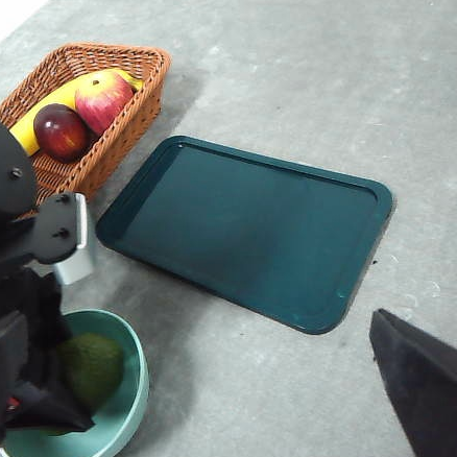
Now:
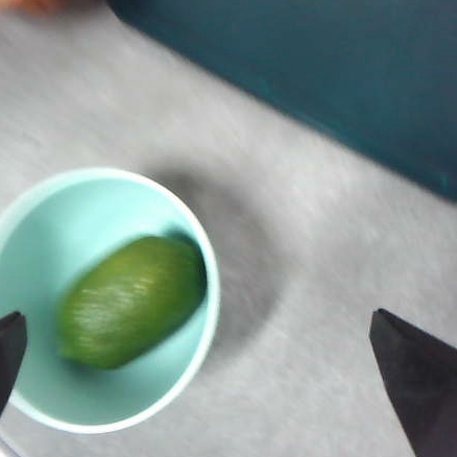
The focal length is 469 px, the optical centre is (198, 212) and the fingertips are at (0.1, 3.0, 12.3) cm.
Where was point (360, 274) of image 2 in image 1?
[255, 385]
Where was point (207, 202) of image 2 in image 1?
[155, 349]
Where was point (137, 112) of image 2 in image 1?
[110, 296]
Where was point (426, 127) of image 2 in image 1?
[285, 289]
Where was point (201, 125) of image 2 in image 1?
[152, 301]
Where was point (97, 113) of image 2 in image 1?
[86, 299]
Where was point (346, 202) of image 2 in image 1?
[244, 340]
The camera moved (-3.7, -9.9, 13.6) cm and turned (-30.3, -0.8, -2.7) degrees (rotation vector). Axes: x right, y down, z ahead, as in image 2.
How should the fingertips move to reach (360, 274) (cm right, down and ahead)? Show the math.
Same point in image 1: (255, 385)
Lens distortion: small
Without the rotation = (255, 385) rotated by (30.3, 0.8, 2.7) degrees = (257, 132)
Shift in y = 132 - 274 = -142 px
Pixels from centre = 132 - 212 = -80 px
Depth = (focal length * move down - pixels from centre * move ahead) / shift = (469 * (-9.9) - (-80) * 13.6) / (-142) = (-4643.1 - (-1088)) / (-142) = -3555.1 / (-142) = 25.0 cm
Right of the camera = (x - centre x) * depth / focal length = (360 - 198) * 25.0 / 469 = 8.6 cm
Down from the camera = (y - centre y) * depth / focal length = (274 - 212) * 25.0 / 469 = 3.3 cm
From the fingertips = (right, down, depth) - fingertips = (8.6, 3.3, 25.0) - (0.1, 3.0, 12.3) = (8.5, 0.3, 12.7) cm
If I closed now, would that point be between the fingertips? no
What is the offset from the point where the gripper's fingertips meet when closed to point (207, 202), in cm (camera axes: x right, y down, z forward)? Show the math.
Same point in image 1: (155, 349)
Lens distortion: small
Without the rotation = (155, 349) rotated by (30.3, 0.8, 2.7) degrees = (162, 93)
Shift in y = 93 - 202 = -109 px
Pixels from centre = 93 - 212 = -119 px
Depth = (focal length * move down - pixels from centre * move ahead) / shift = (469 * (-9.9) - (-119) * 13.6) / (-109) = (-4643.1 - (-1618.4)) / (-109) = -3024.7 / (-109) = 27.7 cm
Right of the camera = (x - centre x) * depth / focal length = (207 - 198) * 27.7 / 469 = 0.5 cm
Down from the camera = (y - centre y) * depth / focal length = (202 - 212) * 27.7 / 469 = -0.6 cm
From the fingertips = (right, down, depth) - fingertips = (0.5, -0.6, 27.7) - (0.1, 3.0, 12.3) = (0.4, -3.6, 15.4) cm
If I closed now, would that point be between the fingertips? no
